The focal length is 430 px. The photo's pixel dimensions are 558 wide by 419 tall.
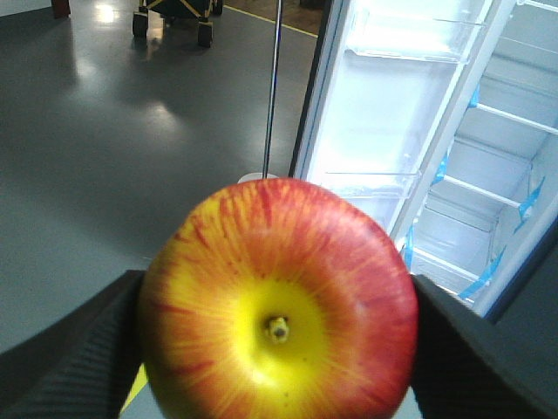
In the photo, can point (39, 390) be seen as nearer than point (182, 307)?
Yes

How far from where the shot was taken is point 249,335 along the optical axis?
0.308 feet

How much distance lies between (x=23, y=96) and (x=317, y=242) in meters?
3.032

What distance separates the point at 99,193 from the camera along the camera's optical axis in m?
2.039

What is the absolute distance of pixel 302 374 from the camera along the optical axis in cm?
9.2

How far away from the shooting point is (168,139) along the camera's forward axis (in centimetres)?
249.1

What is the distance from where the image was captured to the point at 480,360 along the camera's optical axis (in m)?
0.079

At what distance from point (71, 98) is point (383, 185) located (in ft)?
7.422

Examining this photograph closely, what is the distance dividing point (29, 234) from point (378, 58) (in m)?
1.554

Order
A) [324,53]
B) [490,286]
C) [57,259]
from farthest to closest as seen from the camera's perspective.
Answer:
[57,259], [490,286], [324,53]

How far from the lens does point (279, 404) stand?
0.089 m

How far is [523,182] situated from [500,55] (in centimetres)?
45.5

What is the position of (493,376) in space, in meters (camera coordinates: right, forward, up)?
(0.037, 0.075, -0.032)

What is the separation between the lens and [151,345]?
0.095 m

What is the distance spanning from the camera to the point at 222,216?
10.1cm

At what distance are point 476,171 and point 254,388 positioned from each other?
176.0 centimetres

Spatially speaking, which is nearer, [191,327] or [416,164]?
[191,327]

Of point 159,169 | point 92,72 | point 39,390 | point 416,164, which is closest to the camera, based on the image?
point 39,390

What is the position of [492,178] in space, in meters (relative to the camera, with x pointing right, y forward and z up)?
(0.819, 1.655, 0.065)

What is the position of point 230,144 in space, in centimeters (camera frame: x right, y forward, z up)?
(-28.0, 253.9, 30.2)

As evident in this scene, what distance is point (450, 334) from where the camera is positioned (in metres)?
0.090

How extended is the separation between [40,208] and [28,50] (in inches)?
70.69

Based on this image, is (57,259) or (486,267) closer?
(486,267)
